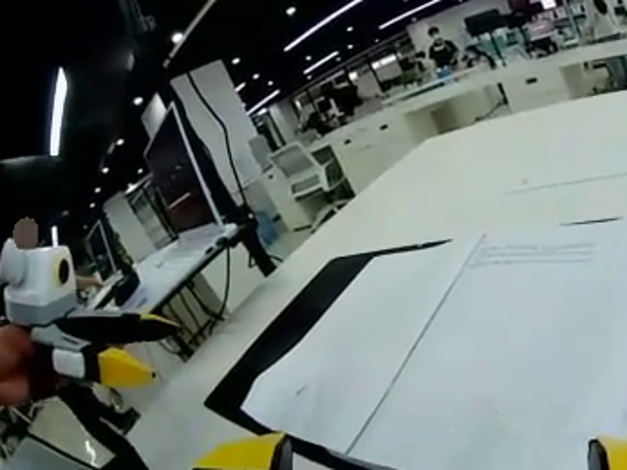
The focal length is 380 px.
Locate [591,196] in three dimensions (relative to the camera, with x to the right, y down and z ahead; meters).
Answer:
(0.332, -0.058, 0.376)

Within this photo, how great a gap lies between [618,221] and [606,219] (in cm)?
2.7

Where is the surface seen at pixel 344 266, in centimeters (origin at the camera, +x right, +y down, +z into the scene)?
(4.8, 4.9, 59.6)

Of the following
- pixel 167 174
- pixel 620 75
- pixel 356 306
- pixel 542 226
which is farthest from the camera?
pixel 620 75

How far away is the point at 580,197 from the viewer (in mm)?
388

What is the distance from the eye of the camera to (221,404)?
0.44 meters

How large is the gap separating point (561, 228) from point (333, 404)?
0.29 meters

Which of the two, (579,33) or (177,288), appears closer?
(177,288)

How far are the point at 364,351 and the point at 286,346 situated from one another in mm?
144

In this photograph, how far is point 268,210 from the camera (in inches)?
172.72

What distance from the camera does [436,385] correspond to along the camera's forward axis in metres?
0.26

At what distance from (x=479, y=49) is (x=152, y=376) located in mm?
5929

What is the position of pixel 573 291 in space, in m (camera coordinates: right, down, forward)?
(0.207, 0.043, 0.253)

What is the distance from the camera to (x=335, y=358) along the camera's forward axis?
0.38 m

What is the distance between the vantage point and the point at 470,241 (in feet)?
1.39

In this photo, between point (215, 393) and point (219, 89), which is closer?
point (215, 393)

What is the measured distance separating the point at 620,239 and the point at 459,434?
0.792ft

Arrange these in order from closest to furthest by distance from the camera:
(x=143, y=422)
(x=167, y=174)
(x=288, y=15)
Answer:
(x=143, y=422), (x=167, y=174), (x=288, y=15)

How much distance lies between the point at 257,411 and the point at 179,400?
21.7 centimetres

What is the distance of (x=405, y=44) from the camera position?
5.40 metres

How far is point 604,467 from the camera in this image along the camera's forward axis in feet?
0.26

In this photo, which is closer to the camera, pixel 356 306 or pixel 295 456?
pixel 295 456

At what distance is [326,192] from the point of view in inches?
134.65
